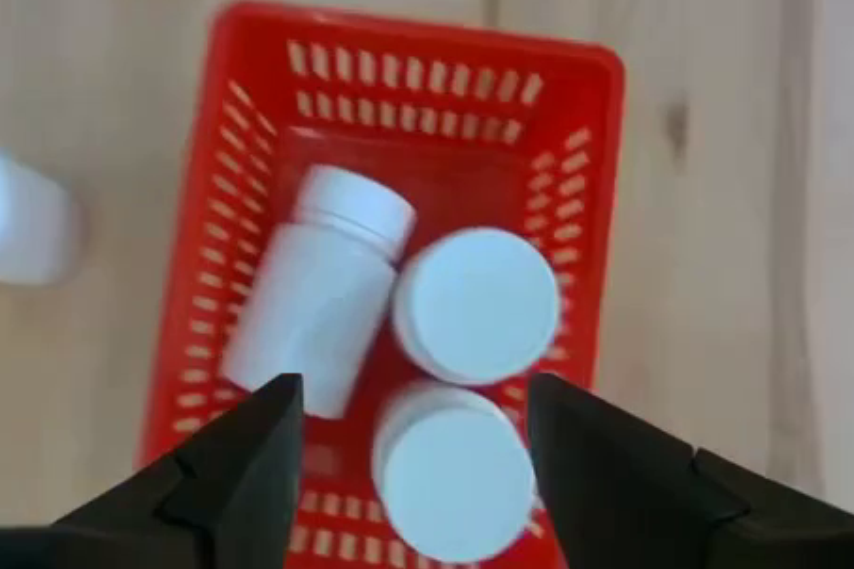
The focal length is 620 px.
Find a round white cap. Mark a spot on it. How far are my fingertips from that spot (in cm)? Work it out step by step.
Where the fingertips would meet: pixel (429, 404), depth: about 10.9 cm
Round white cap: pixel (345, 202), depth: about 17.8 cm
Ahead = object depth - fingertip depth = 17.8 - 10.9 = 6.9 cm
Right of the fingertips: about -1.7 cm
Down from the fingertips: about -4.7 cm
Straight-line distance = sqrt(ahead^2 + right^2 + down^2) = sqrt(6.9^2 + (-1.7)^2 + (-4.7)^2) = 8.5 cm
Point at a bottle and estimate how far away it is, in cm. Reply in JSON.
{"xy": [312, 315], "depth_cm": 17.7}
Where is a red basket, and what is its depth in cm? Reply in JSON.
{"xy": [468, 113], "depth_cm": 20.0}
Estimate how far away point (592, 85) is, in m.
0.173
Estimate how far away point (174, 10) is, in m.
0.225
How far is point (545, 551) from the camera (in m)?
0.154
